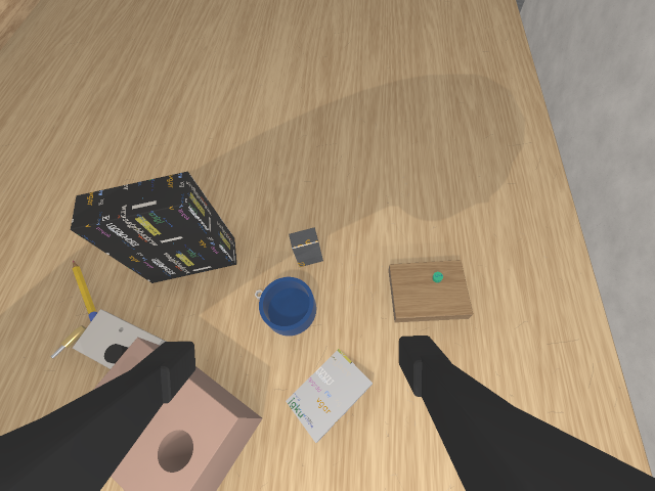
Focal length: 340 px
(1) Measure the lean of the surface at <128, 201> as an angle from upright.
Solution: 90°
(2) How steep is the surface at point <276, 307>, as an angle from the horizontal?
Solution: 0°
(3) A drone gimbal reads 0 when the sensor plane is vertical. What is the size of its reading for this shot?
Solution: 63°
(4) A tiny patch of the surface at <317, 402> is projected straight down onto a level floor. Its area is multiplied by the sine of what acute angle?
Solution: 71°
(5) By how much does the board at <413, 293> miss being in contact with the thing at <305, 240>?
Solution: 8.1 cm
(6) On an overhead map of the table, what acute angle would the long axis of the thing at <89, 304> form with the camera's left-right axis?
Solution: 55°
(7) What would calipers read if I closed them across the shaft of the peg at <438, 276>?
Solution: 1.1 cm
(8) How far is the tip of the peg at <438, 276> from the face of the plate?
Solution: 0.6 cm
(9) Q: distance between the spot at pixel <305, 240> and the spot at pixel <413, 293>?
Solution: 13.5 cm
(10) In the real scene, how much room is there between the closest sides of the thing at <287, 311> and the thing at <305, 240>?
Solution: 2.4 cm
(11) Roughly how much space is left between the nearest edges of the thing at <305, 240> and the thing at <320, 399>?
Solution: 10.9 cm
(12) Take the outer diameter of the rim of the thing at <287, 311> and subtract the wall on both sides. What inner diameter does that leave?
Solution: 5.3 cm
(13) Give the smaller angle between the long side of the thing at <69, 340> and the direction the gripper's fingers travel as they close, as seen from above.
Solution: 50°
